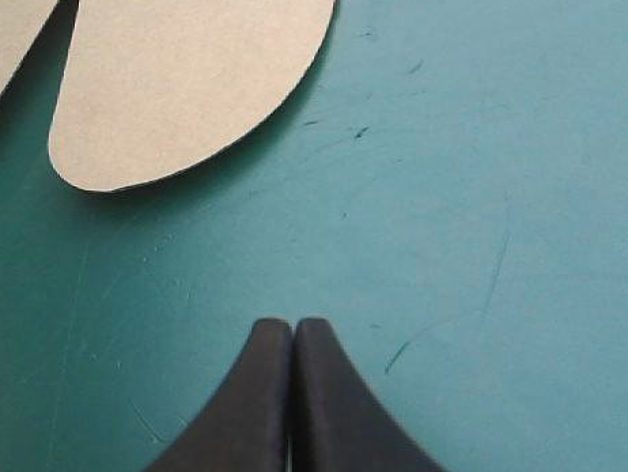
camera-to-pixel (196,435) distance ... 8.2 cm
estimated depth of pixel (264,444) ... 8.1 cm
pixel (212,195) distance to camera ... 22.2 cm
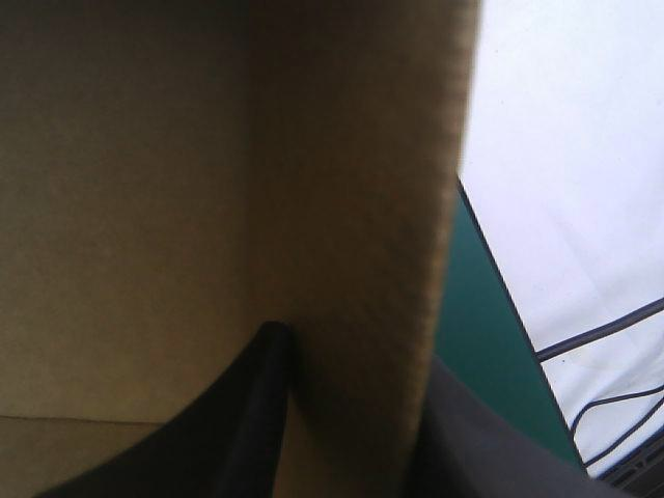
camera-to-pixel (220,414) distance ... 8.0 cm
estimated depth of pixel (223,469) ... 6.4 cm
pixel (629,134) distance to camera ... 30.8 cm
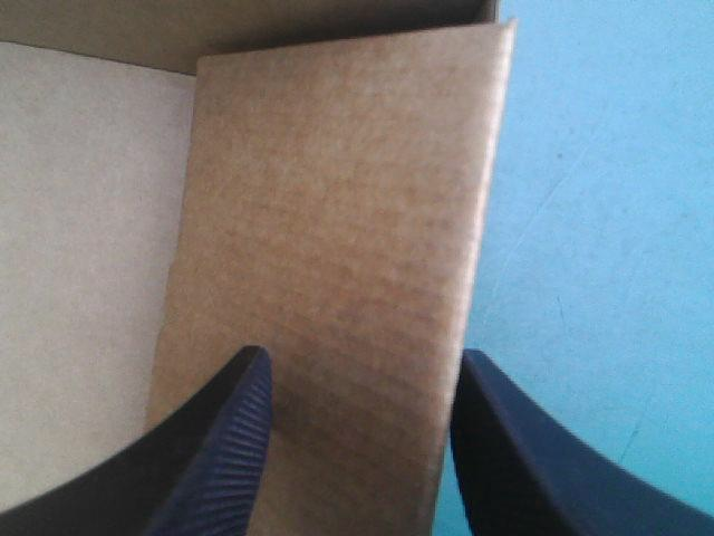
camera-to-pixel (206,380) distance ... 15.2 cm
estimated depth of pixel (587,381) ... 20.6 cm
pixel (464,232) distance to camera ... 9.7 cm
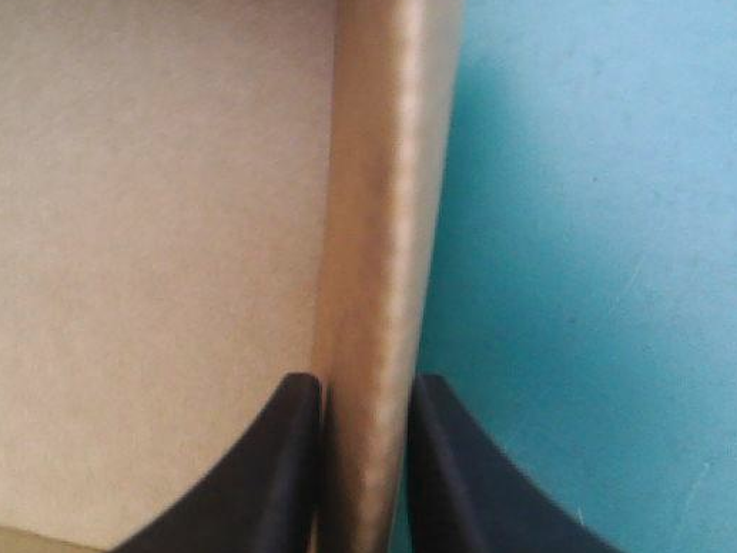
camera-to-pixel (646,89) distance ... 18.2 cm
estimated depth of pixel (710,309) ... 18.3 cm
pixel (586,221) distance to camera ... 19.0 cm
